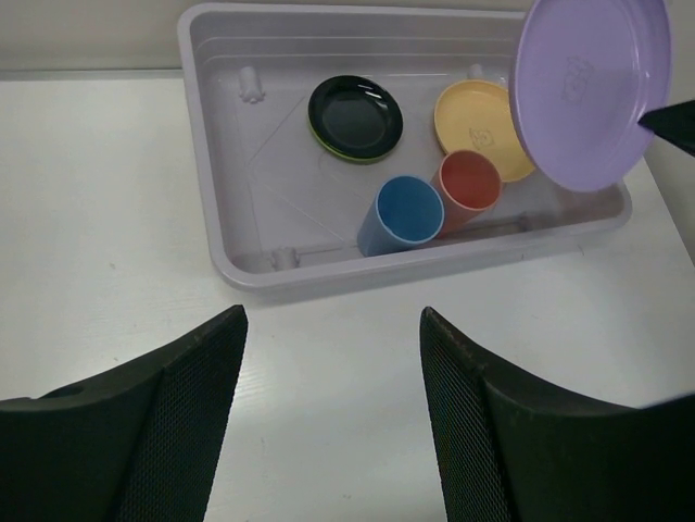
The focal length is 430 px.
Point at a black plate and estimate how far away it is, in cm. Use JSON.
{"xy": [355, 119], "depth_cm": 66.9}
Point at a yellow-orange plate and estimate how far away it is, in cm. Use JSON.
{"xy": [471, 111], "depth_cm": 74.0}
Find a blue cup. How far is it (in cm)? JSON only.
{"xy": [404, 218], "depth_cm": 57.6}
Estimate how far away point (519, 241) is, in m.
0.550
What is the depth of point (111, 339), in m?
0.503
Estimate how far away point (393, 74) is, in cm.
72.5
